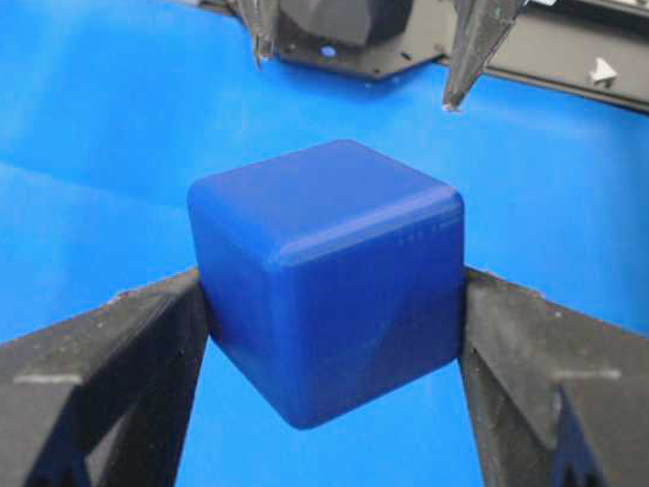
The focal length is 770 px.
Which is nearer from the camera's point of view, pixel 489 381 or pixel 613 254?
pixel 489 381

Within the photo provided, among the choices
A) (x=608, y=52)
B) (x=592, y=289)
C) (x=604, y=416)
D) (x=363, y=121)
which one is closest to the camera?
(x=604, y=416)

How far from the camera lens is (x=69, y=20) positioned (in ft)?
2.130

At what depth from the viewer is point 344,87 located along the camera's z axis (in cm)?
66.7

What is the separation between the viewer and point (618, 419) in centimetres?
7.9

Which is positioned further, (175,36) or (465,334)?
(175,36)

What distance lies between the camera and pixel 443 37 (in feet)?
2.344

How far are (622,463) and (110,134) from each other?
21.36 inches

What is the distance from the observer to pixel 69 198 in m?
0.529

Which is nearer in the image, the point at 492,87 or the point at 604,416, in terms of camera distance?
the point at 604,416

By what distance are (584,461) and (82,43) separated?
62.6 cm

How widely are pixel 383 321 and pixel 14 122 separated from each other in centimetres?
50.9

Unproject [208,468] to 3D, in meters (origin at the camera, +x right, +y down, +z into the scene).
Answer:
(-0.064, 0.125, 0.426)

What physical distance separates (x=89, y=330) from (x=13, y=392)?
0.081 ft

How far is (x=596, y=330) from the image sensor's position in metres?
0.106

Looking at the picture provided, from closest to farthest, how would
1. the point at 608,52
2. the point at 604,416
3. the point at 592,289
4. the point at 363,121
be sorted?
the point at 604,416
the point at 592,289
the point at 363,121
the point at 608,52

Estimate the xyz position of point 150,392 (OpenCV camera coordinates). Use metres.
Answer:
(-0.029, 0.025, 0.129)

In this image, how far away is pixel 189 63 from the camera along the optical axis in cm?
64.5

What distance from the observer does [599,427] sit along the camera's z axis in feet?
0.259

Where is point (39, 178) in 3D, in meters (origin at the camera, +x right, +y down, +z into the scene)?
(-0.197, -0.045, 0.535)

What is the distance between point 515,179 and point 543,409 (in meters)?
0.556

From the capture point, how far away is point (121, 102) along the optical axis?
1.968ft

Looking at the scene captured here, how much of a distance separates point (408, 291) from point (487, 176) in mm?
520
